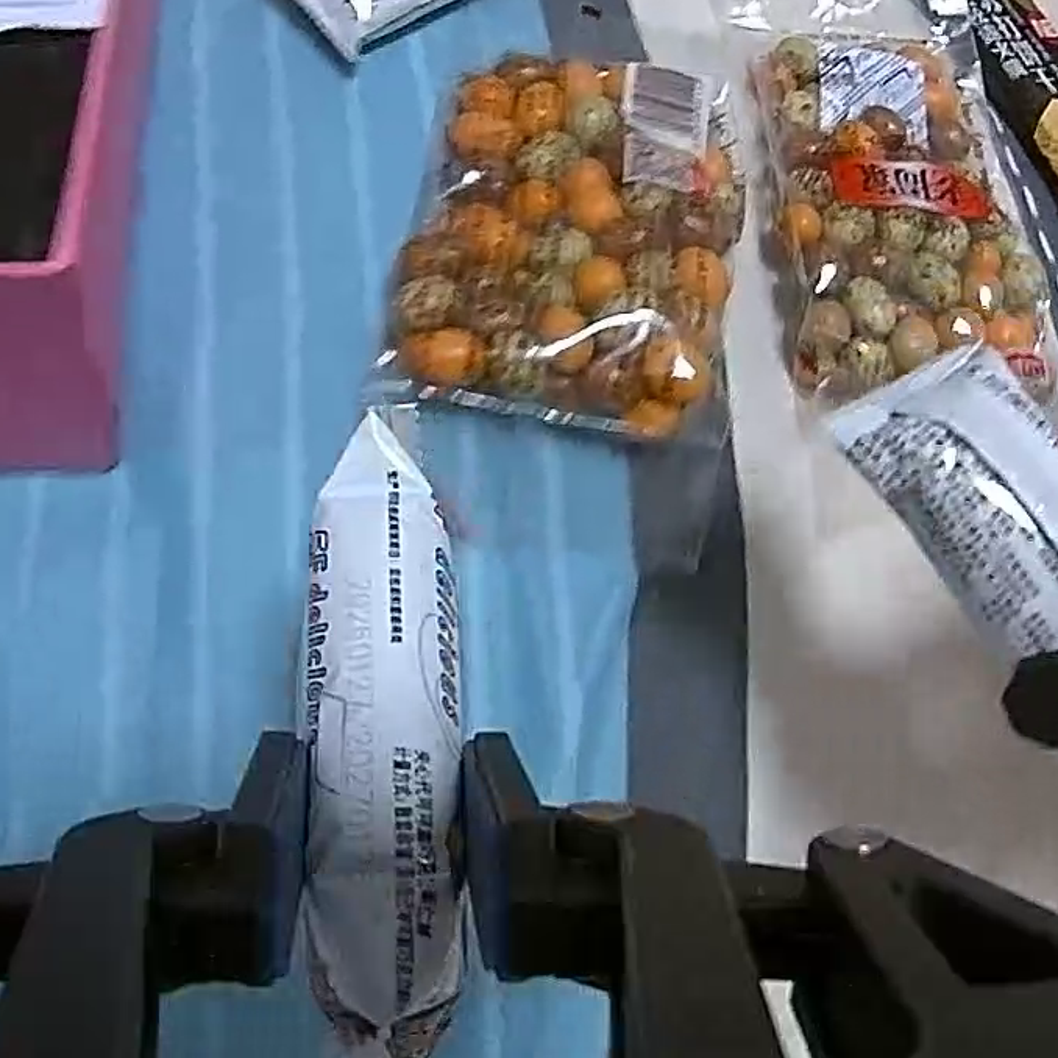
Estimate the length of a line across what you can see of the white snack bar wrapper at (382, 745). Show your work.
Real span ≈ 1.9 cm
Opposite edges: (309, 745), (461, 745)
Span in the image = 461 - 309 = 152 px
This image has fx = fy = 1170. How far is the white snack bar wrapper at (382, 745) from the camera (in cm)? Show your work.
Distance = focal length · real span / span in the image = 1170 · 1.9 / 152 = 14.6 cm
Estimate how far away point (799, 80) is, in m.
0.355
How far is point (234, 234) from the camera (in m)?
0.331
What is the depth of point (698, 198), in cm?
31.5
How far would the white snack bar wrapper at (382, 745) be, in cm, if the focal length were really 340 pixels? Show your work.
Distance = focal length · real span / span in the image = 340 · 1.9 / 152 = 4.2 cm
